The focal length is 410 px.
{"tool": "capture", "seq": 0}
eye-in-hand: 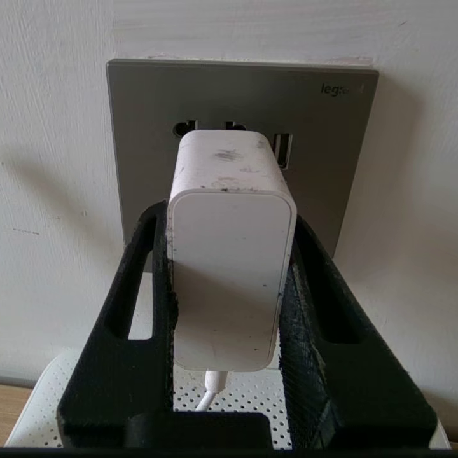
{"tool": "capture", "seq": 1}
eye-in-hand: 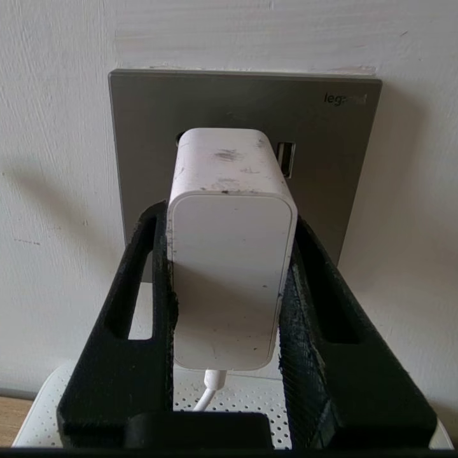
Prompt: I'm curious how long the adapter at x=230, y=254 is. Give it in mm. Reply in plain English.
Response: End to end, the adapter at x=230, y=254 spans about 71 millimeters.

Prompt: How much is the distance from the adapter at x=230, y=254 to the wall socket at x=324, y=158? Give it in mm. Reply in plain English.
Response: The Euclidean distance from the adapter at x=230, y=254 to the wall socket at x=324, y=158 measures 54 millimeters.

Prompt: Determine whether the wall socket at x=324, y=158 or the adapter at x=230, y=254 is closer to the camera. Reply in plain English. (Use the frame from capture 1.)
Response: Between the wall socket at x=324, y=158 and the adapter at x=230, y=254, the one more in the foreground is the adapter.

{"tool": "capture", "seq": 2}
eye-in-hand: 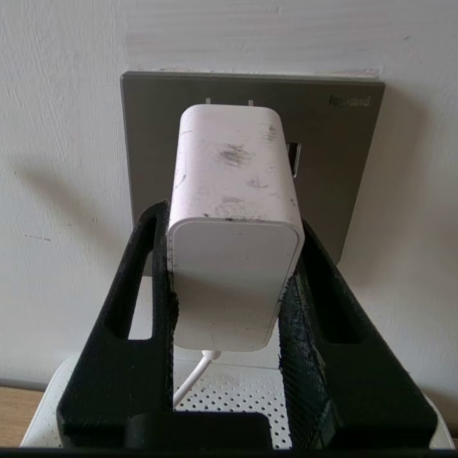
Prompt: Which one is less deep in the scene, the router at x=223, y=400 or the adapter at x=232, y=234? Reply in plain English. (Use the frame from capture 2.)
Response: Of the router at x=223, y=400 and the adapter at x=232, y=234, the shallower in depth is the adapter.

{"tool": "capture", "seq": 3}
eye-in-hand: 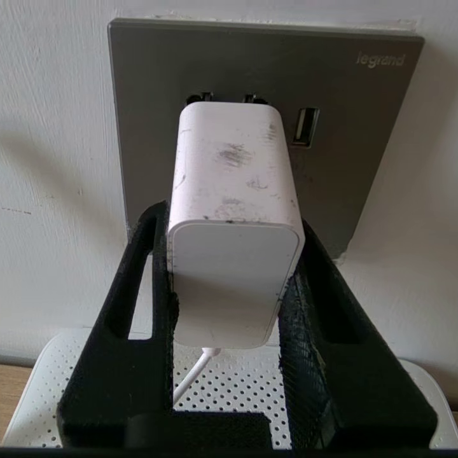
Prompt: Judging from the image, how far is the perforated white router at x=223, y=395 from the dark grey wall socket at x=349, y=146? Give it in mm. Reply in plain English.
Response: The real-world distance between the perforated white router at x=223, y=395 and the dark grey wall socket at x=349, y=146 is approximately 130 millimeters.

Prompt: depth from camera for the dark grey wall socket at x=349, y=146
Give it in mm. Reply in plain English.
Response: Seen from the camera, the dark grey wall socket at x=349, y=146 lies at a depth of 123 millimeters.

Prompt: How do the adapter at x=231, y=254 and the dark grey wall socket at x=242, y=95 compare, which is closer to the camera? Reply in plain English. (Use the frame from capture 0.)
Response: Of the two, the adapter at x=231, y=254 and the dark grey wall socket at x=242, y=95, the one nearest the camera is the adapter.

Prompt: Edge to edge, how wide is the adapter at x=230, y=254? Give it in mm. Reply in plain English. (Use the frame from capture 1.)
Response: To fit around the adapter at x=230, y=254, the fingers should spread 30 millimeters.

